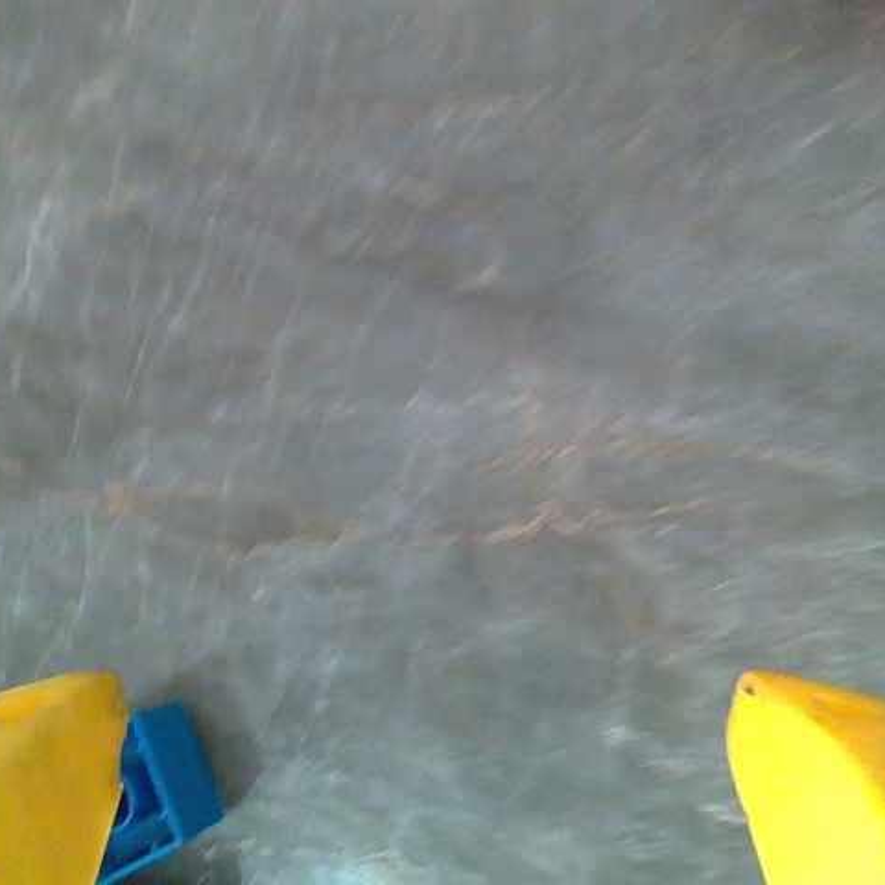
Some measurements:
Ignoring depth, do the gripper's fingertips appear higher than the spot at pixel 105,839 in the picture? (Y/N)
Y
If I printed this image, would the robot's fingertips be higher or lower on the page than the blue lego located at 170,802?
higher
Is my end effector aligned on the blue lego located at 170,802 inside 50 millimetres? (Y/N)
N
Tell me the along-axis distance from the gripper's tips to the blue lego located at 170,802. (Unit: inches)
2
